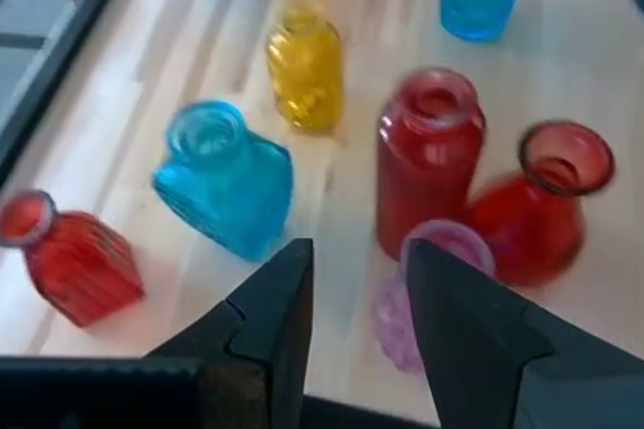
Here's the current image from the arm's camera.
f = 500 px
Of the yellow vase at (304,49) or the small red vase at (83,270), which one would someone be wrong to call the one on the right in this photo?
The small red vase.
A pointer held at the yellow vase at (304,49) should indicate the small red vase at (83,270). Which way in the image does it aim horizontally, right or left?
Left.
